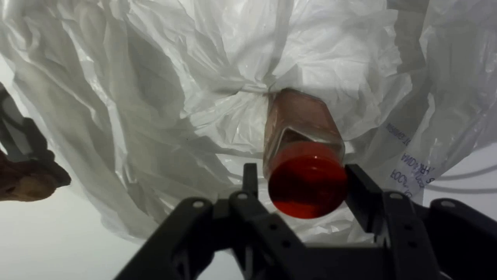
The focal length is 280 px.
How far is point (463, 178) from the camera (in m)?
0.277
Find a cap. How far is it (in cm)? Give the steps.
Location: (308, 175)
Opposite edges: (269, 180), (346, 180)
Size in the image = 346 - 269 = 77 px
Real size ≈ 4.1 cm
Distance from the camera = focal length * real size / size in the image = 280 * 4.1 / 77 = 14.9 cm
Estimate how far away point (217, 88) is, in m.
0.216
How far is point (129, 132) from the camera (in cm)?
19.1
